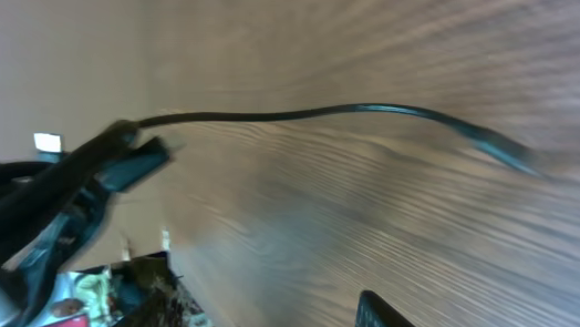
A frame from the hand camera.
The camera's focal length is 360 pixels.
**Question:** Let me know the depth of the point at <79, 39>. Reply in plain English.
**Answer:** The camera is separated from the point at <79, 39> by 30 in.

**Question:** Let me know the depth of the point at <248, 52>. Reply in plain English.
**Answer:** The camera is separated from the point at <248, 52> by 19 in.

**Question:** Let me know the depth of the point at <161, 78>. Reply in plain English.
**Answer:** The camera is separated from the point at <161, 78> by 31 in.

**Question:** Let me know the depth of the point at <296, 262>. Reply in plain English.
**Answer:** The camera is separated from the point at <296, 262> by 17 in.

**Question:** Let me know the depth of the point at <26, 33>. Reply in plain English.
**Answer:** The camera is separated from the point at <26, 33> by 27 in.

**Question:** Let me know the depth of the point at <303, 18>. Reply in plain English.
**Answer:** The camera is separated from the point at <303, 18> by 15 in.

